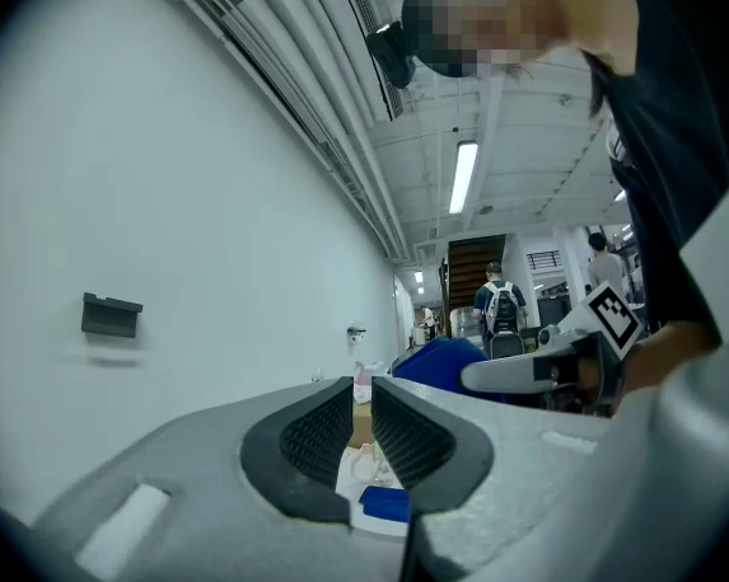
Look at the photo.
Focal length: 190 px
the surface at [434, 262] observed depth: 4.1 m
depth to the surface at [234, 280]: 0.8 m
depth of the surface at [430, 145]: 1.7 m
